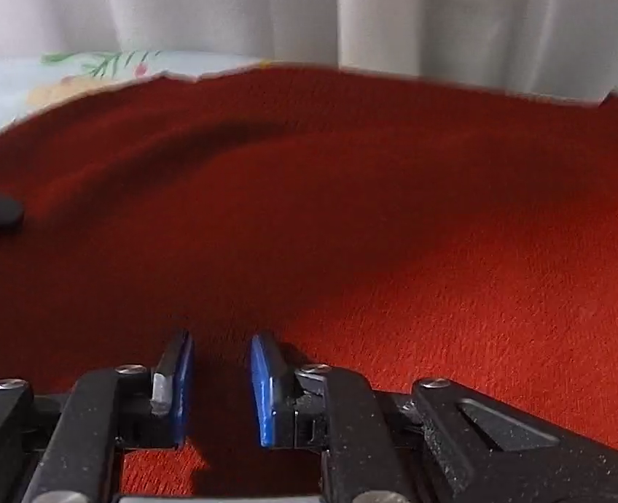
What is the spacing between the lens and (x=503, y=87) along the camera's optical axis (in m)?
0.364

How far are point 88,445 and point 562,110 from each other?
281 millimetres

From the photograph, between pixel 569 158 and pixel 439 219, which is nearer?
pixel 439 219

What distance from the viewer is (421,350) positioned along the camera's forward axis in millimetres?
148

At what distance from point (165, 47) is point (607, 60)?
342 mm

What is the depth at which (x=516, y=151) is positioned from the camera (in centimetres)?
21.2

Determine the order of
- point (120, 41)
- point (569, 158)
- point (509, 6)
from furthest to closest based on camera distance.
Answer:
point (120, 41)
point (509, 6)
point (569, 158)

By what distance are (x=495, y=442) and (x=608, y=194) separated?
0.175 metres

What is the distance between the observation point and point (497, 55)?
13.80 inches

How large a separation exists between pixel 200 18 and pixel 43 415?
0.367 m

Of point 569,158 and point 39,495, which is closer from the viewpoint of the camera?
point 39,495

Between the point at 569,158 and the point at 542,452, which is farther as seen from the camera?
the point at 569,158

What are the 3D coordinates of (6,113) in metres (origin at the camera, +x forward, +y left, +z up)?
(0.352, 0.226, 0.104)

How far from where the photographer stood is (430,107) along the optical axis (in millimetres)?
243

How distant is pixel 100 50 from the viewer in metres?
0.426

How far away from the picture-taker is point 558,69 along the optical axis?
342mm

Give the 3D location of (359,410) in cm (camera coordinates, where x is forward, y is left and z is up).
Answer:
(8.3, -0.9, -2.5)

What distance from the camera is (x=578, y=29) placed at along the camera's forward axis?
1.042ft

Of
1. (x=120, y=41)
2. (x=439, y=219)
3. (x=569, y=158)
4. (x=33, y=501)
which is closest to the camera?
(x=33, y=501)

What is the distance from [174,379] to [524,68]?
346mm

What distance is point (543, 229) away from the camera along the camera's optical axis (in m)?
0.197

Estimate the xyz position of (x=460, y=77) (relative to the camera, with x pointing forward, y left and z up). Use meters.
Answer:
(0.369, -0.114, 0.123)

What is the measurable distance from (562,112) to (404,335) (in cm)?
18.6
